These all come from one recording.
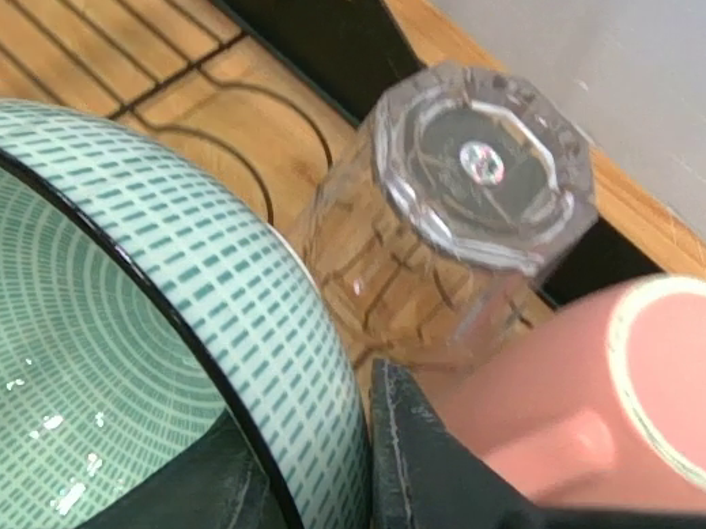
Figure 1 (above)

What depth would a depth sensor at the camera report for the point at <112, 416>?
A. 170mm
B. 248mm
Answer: A.
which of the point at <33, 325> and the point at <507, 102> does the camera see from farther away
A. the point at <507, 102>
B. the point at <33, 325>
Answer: A.
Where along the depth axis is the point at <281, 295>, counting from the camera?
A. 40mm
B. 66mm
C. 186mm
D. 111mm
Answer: D.
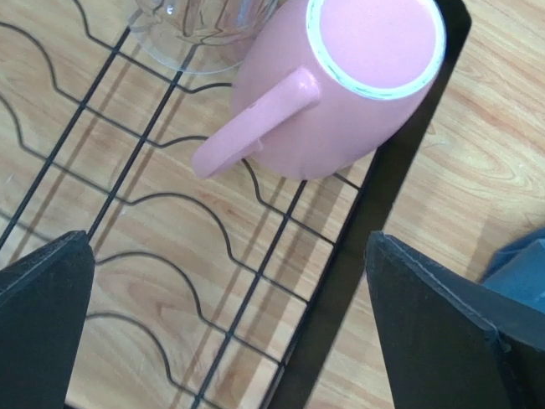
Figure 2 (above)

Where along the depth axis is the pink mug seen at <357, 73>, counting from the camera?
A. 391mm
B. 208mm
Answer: B.
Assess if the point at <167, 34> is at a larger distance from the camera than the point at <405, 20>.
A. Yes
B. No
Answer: A.
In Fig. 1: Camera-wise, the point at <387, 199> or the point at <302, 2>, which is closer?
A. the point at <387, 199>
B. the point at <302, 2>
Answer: A.
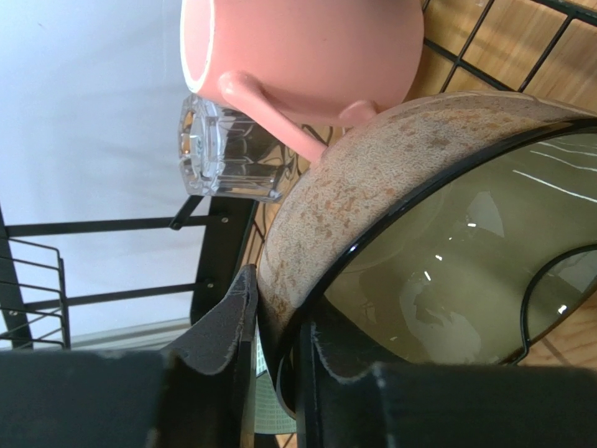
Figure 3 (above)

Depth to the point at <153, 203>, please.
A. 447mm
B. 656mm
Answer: A.
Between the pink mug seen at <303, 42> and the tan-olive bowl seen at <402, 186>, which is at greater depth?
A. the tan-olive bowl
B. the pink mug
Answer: B.
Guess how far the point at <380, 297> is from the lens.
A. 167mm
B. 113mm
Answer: A.
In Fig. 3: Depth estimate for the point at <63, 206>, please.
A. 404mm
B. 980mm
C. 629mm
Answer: A.
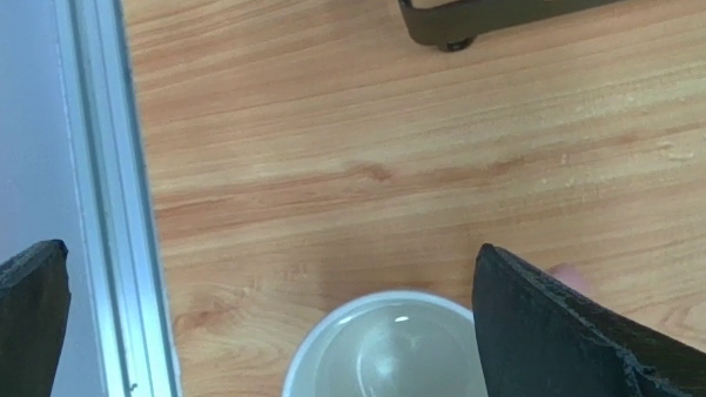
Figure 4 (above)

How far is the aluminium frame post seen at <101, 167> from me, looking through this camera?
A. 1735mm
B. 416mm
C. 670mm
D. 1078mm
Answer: B.
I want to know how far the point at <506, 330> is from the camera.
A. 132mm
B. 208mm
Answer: A.
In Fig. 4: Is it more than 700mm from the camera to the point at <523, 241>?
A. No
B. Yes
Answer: A.
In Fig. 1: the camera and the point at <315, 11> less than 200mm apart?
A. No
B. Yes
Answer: A.
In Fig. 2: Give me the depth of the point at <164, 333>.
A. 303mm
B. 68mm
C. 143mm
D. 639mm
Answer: A.
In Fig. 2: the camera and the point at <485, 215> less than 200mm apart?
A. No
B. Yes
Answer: A.
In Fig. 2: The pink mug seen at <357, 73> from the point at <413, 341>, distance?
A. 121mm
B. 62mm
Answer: A.
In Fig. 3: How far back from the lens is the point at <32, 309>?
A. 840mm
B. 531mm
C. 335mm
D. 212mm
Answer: C.
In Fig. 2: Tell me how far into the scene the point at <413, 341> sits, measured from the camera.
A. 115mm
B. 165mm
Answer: A.
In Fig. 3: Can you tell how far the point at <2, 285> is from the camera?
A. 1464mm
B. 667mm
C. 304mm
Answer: C.
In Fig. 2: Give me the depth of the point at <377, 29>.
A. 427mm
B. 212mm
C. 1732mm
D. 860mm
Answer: B.
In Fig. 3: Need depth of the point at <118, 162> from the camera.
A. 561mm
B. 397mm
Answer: B.
